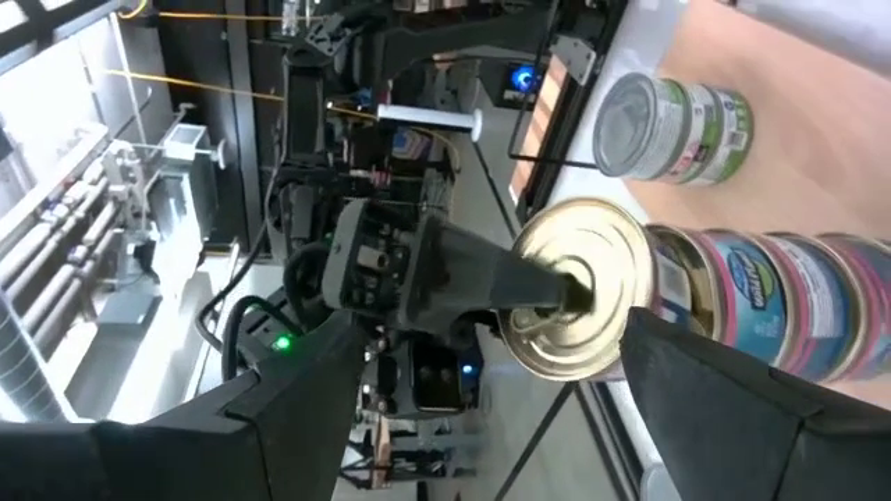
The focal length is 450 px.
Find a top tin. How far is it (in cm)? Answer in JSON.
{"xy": [582, 237], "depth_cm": 21.9}
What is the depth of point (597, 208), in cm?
21.1
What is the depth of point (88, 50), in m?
3.653
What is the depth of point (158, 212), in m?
4.630
